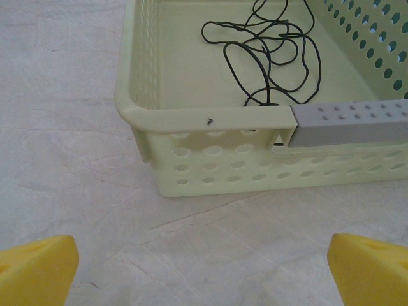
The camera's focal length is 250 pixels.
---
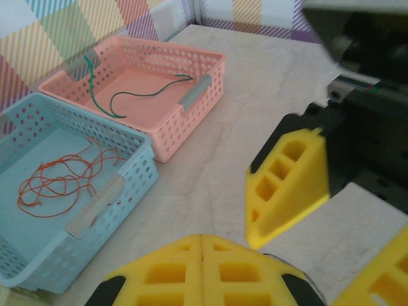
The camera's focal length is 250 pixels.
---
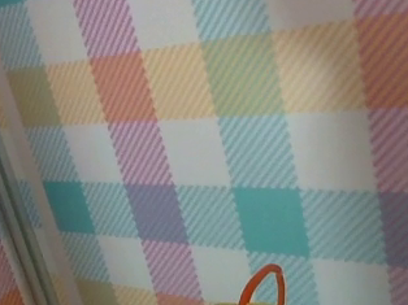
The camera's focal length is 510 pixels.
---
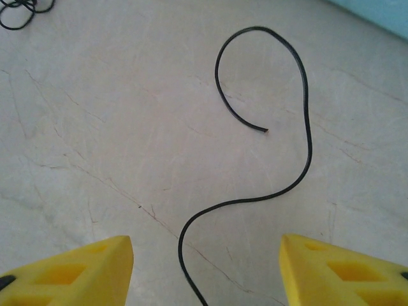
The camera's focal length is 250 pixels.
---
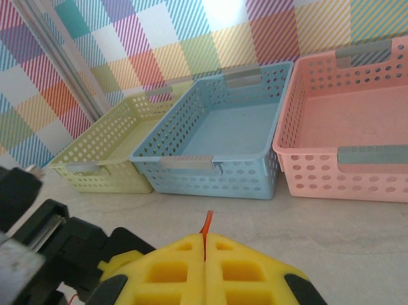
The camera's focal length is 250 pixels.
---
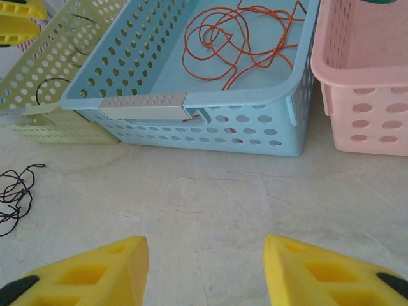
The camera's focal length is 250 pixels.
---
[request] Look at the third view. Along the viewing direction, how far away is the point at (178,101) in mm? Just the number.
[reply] 605
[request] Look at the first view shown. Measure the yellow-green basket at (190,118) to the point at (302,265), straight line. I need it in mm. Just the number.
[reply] 108
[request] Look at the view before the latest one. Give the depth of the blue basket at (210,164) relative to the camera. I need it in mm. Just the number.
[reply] 300
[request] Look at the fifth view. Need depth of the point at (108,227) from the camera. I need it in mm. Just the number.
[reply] 393
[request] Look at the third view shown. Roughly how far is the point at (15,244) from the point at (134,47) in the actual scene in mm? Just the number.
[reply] 438
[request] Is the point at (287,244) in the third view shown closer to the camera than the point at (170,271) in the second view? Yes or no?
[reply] No.
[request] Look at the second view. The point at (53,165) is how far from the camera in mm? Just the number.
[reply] 431
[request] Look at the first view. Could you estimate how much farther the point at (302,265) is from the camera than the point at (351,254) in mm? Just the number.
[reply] 58
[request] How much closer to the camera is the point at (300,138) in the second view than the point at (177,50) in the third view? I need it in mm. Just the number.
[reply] 459
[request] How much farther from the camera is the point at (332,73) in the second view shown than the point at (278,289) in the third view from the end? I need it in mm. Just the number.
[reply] 364
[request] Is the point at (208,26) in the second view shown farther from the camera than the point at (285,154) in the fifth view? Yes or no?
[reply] Yes.
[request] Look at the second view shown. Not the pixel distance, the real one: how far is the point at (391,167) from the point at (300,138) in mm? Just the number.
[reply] 46
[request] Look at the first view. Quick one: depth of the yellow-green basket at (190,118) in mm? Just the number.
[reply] 88
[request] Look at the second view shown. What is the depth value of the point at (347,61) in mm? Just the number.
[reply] 104
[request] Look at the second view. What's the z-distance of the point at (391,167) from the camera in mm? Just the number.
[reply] 119
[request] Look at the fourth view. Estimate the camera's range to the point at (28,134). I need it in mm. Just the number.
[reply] 174
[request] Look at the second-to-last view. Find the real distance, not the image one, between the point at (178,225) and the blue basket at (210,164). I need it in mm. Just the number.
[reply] 107
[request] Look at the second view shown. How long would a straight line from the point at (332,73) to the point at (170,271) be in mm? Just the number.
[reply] 522
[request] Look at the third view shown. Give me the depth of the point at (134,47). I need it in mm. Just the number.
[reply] 611
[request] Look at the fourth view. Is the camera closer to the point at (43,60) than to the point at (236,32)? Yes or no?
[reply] No.
